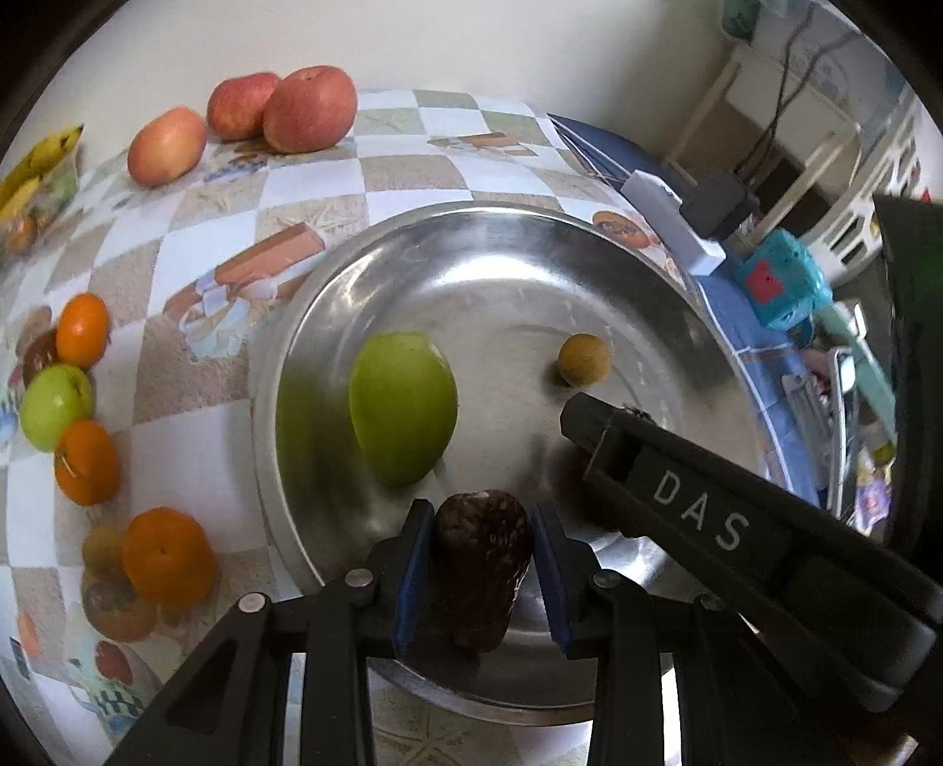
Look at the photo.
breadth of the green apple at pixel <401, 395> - 0.035m
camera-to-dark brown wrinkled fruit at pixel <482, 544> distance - 0.103m
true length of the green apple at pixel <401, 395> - 0.050m
